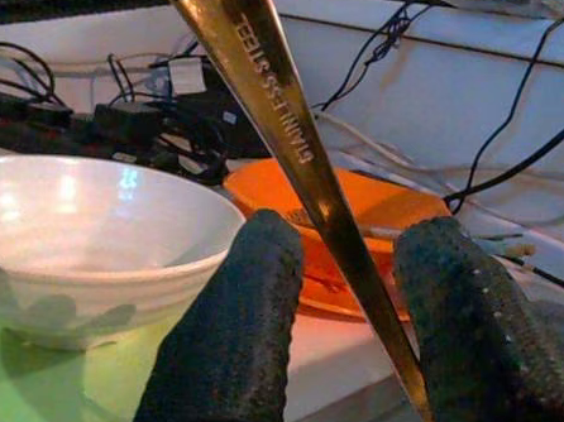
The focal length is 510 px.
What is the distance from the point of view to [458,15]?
1.659 feet

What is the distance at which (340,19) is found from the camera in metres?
0.630

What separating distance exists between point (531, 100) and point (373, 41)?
0.213 metres

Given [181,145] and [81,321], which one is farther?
[181,145]

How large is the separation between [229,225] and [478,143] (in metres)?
0.324

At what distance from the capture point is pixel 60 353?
25.2 cm

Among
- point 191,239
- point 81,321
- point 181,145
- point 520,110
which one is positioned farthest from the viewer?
point 181,145

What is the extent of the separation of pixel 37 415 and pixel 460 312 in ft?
0.664

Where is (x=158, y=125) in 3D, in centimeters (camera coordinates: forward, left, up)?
(54.0, 12.9, 9.1)

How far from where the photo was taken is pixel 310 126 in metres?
0.079

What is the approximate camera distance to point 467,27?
50.1cm

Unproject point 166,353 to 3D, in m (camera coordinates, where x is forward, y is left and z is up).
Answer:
(0.067, 0.015, -0.018)

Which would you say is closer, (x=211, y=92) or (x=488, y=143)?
(x=488, y=143)

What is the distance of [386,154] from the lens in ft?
1.909

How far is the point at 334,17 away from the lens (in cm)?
63.7

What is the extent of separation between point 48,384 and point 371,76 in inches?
19.77

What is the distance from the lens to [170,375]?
0.210 ft

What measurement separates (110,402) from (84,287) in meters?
0.062

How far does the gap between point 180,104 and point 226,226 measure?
0.407m

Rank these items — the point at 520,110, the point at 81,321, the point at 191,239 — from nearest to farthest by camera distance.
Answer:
the point at 81,321 → the point at 191,239 → the point at 520,110

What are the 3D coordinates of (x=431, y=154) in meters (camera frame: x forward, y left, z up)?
(0.542, -0.164, 0.062)

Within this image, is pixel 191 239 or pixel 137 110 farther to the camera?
pixel 137 110

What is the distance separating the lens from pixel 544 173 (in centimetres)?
44.6
